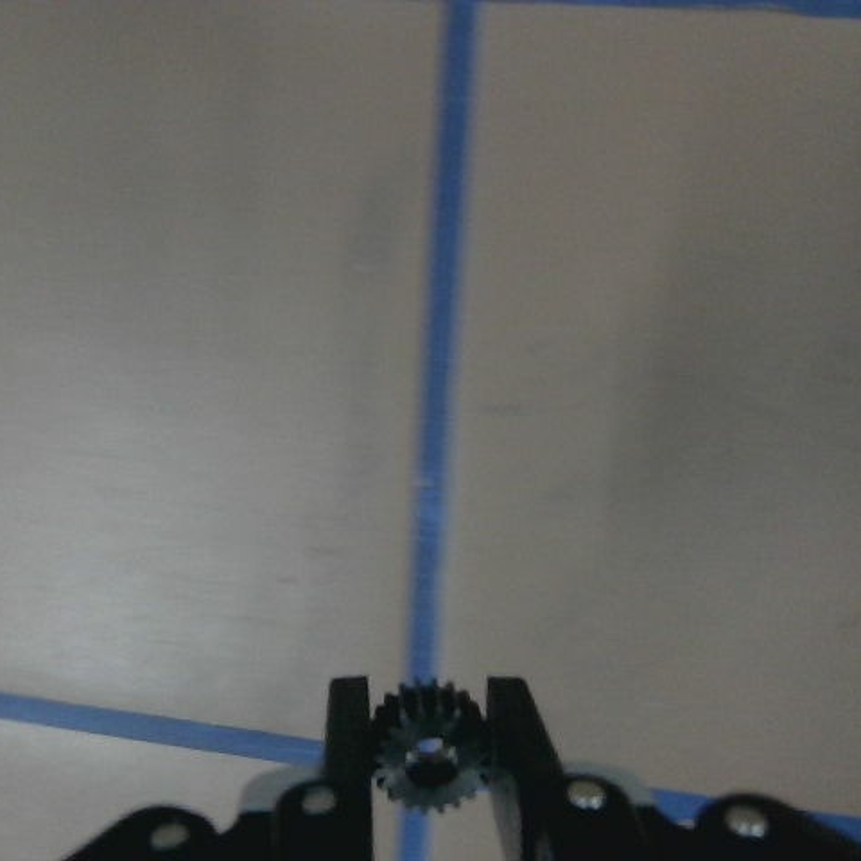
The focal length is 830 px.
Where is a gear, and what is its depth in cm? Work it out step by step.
Location: (427, 725)
Endpoints: (428, 684), (433, 808)
Size in pixels = sqrt((433 - 428)**2 + (808 - 684)**2) = 124 px
Physical size ~ 2.2 cm
Depth = focal length * physical size / size in pixels = 830 * 2.2 / 124 = 14.7 cm
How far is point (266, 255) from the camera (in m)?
0.252
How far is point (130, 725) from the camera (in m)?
0.286
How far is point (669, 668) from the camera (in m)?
0.257
